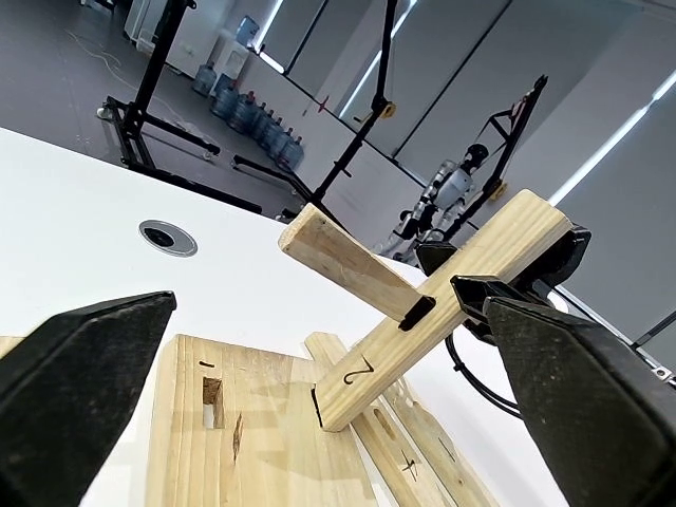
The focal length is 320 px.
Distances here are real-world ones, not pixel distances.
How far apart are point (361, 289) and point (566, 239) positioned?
0.149m

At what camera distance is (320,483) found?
198 millimetres

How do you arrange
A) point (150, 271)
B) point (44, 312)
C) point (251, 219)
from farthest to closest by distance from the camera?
point (251, 219) → point (150, 271) → point (44, 312)

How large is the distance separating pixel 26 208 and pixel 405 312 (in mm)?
307

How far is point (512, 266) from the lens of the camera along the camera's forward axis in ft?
0.670

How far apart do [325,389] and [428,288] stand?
0.108m

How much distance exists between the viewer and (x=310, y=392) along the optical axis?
9.82 inches

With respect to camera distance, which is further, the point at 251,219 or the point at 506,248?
the point at 251,219

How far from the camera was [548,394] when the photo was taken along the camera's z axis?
2.74 inches

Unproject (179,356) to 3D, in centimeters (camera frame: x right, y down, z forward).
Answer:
(-10.1, 5.1, 20.4)

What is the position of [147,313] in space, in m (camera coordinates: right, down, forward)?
(-0.049, 0.009, 0.083)

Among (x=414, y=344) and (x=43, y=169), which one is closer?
(x=414, y=344)

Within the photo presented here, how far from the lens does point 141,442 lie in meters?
0.177

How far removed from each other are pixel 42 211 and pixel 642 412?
36.6 centimetres

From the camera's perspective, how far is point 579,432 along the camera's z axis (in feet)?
0.201

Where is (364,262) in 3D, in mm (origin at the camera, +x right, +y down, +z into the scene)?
(15, -8, 182)

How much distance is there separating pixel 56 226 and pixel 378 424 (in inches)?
12.39

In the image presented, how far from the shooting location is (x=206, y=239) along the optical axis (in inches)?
14.88

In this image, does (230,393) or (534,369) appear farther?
(230,393)

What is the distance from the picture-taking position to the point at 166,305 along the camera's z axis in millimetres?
98

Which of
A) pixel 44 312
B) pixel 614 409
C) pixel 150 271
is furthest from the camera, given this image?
pixel 150 271

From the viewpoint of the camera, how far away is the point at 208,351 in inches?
8.69

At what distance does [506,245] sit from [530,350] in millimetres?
149
